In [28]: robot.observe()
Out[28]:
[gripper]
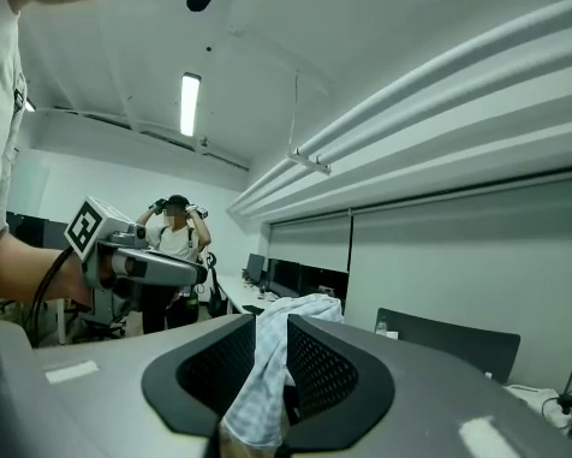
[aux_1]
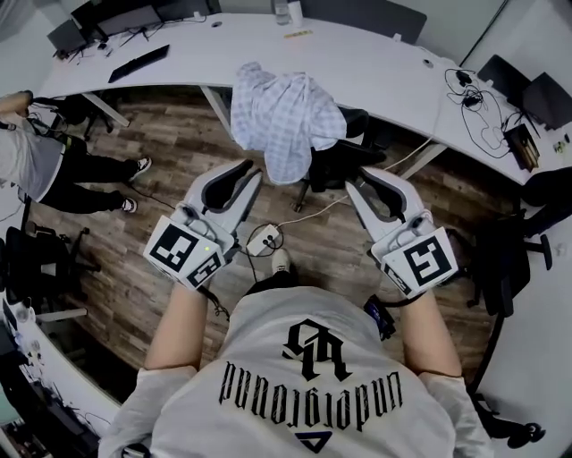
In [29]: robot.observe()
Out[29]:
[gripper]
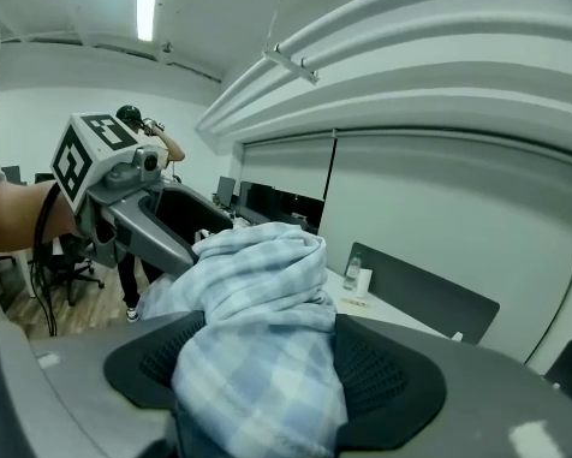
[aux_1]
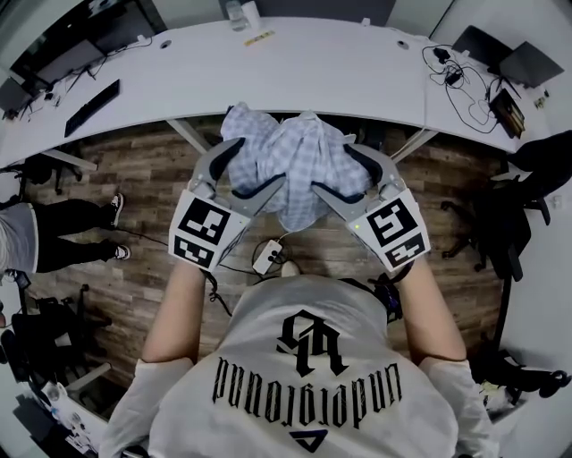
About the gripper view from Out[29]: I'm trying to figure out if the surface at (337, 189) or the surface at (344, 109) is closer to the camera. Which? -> surface at (344, 109)
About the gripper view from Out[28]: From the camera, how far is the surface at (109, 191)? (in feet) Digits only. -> 8.1
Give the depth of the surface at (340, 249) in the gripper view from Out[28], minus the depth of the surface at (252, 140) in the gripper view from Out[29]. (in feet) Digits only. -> -1.9
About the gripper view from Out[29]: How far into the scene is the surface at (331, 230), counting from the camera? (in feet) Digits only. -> 4.9
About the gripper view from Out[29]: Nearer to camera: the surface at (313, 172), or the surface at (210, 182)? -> surface at (313, 172)
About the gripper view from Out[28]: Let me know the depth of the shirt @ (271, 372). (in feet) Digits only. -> 0.7
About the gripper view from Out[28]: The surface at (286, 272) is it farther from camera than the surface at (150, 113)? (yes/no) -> no
